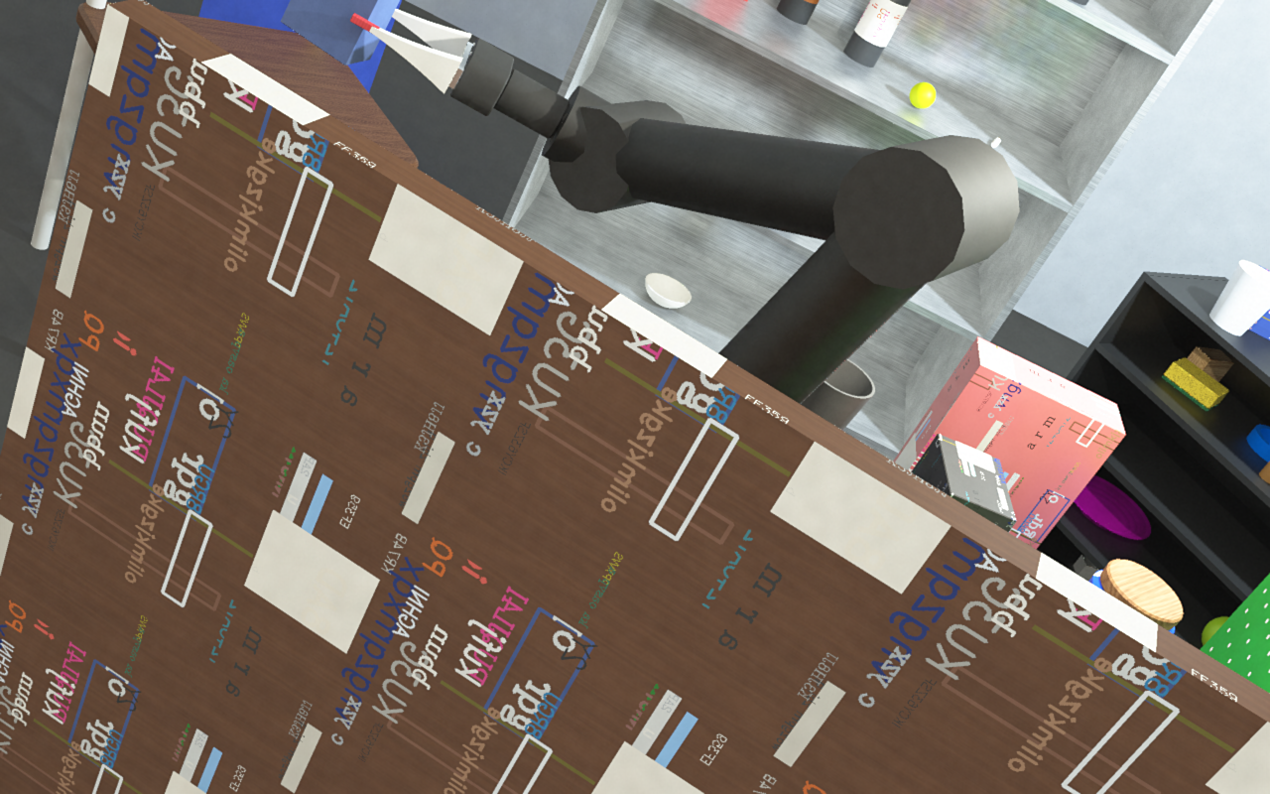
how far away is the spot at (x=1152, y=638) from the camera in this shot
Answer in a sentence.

The range from the camera to the spot at (x=1152, y=638) is 0.52 m.

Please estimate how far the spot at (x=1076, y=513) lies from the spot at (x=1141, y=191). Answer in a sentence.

The distance separating the spot at (x=1076, y=513) and the spot at (x=1141, y=191) is roughly 1.66 m.

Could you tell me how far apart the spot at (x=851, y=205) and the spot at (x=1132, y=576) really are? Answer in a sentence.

The direct distance between the spot at (x=851, y=205) and the spot at (x=1132, y=576) works out to 0.53 m.

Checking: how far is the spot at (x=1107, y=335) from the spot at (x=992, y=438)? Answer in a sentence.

The Euclidean distance from the spot at (x=1107, y=335) to the spot at (x=992, y=438) measures 1.17 m.

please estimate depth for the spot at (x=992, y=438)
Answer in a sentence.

Seen from the camera, the spot at (x=992, y=438) lies at a depth of 1.39 m.

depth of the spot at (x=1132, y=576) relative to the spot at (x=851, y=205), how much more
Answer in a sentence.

Relative to the camera, the spot at (x=1132, y=576) is deeper than the spot at (x=851, y=205) by 0.30 m.

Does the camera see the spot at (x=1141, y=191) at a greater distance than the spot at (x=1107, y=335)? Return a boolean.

true

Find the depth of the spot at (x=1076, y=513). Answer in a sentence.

The picture puts the spot at (x=1076, y=513) at a depth of 2.56 m.

